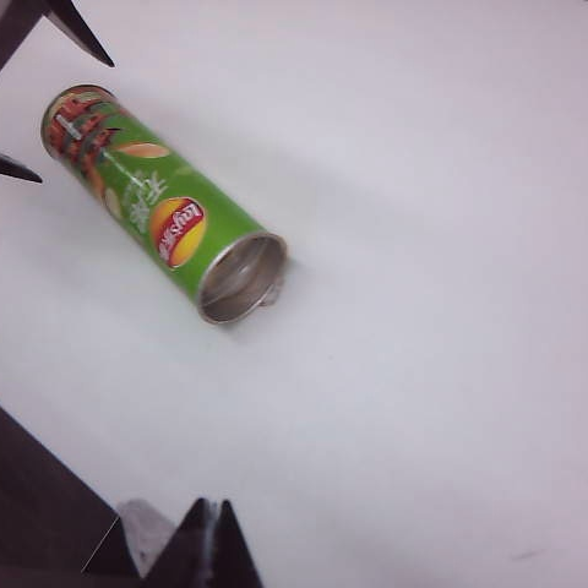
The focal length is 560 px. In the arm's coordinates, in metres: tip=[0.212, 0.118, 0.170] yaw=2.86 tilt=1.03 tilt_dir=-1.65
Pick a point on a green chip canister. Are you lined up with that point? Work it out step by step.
Green chip canister: at (201, 238)
Where the gripper would land, going straight down: (387, 545)
Error right in the picture ≈ -0.085 m
Error up in the picture ≈ 0.158 m
Picture right, in the arm's axes = (cos(yaw), sin(yaw)) = (cos(2.86), sin(2.86)) = (-0.961, 0.278)
Picture up, in the arm's axes = (-sin(yaw), cos(yaw)) = (-0.278, -0.961)
Move = error right × picture right + error up × picture up = -0.085 × (-0.961, 0.278) + 0.158 × (-0.278, -0.961) = (0.038, -0.175) m
New position = tip + move = (0.212, 0.118) + (0.038, -0.175) = (0.250, -0.057) m
Distance to move = √(0.038² + (-0.175)²) = 0.179 m
Lined up (within 0.02 m)? 0.179 ≥ 0.02, so no
